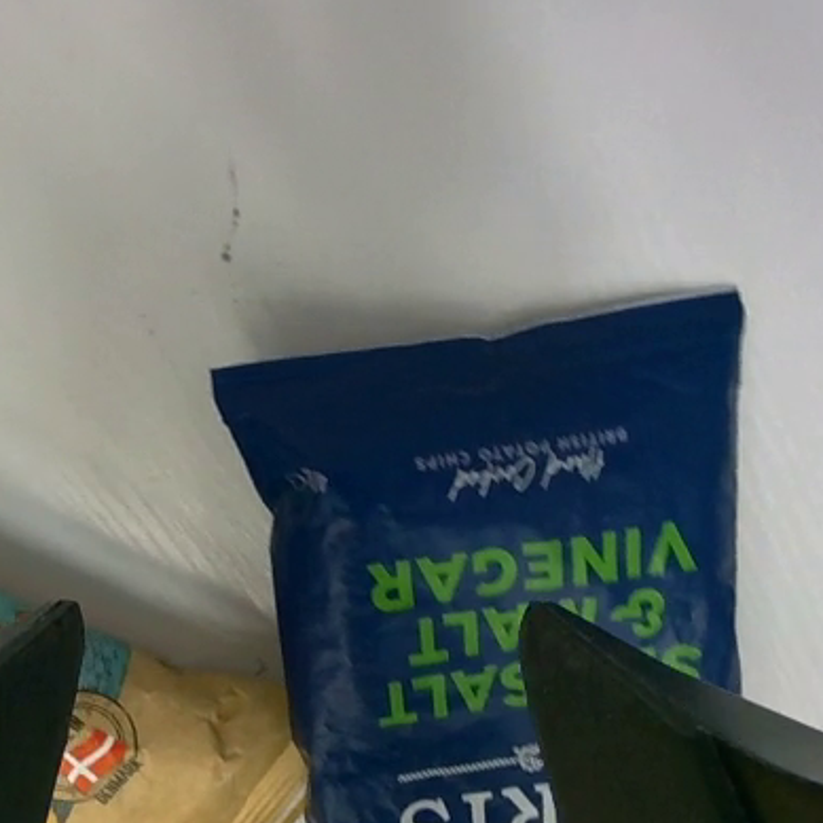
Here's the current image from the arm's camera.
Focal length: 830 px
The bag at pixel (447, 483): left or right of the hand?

Right.

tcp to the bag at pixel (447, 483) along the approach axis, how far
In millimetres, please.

53 millimetres.

